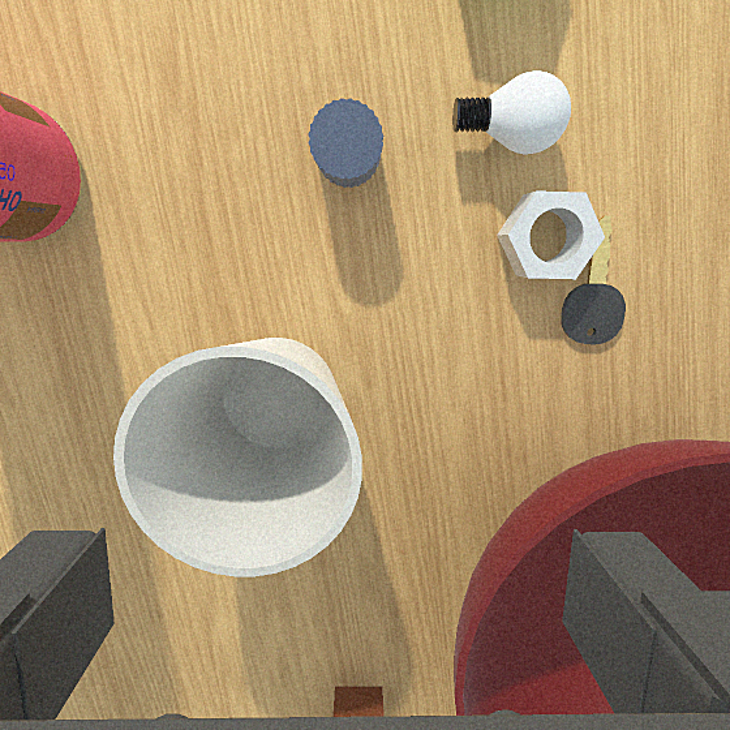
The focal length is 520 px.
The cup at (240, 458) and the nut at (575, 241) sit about 160 mm from each other.
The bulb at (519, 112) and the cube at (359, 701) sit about 269 mm from each other.
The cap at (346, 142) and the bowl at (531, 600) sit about 217 mm from each other.
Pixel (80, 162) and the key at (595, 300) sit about 216 mm from each other.
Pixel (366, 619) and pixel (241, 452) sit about 109 mm from each other.
